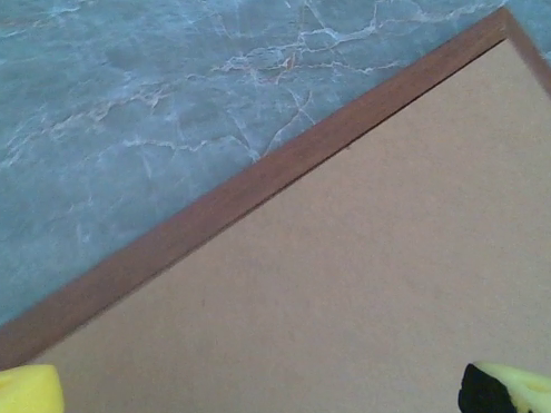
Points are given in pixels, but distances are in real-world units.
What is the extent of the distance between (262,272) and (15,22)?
14.6 cm

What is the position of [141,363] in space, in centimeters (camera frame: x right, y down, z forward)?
(-4.9, 5.7, 15.5)

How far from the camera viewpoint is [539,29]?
10.69 inches

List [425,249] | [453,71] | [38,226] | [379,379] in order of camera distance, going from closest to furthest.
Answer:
[38,226]
[379,379]
[425,249]
[453,71]

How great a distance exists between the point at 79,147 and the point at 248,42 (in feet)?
0.304

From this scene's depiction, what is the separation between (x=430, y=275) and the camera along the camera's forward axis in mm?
204

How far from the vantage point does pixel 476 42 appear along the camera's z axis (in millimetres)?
242

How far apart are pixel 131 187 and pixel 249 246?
0.054 meters

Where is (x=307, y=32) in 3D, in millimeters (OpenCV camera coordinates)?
(16, -86, 221)

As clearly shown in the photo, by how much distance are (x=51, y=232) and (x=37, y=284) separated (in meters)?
0.020

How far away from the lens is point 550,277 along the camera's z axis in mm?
224

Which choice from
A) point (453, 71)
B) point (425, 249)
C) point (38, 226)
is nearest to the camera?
point (38, 226)

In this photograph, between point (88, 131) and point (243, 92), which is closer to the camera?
point (88, 131)

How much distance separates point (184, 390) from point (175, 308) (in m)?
0.030

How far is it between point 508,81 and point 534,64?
2.4cm

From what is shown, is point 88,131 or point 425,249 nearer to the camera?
point 88,131

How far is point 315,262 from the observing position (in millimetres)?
188

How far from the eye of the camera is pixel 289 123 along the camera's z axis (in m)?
0.206

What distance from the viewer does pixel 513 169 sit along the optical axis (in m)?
0.234

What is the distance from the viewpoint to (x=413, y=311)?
19.7cm

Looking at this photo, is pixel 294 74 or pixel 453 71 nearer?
pixel 294 74

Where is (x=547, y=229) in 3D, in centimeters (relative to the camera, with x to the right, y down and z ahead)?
(14.0, 1.2, 23.1)

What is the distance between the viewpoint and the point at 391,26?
238 millimetres
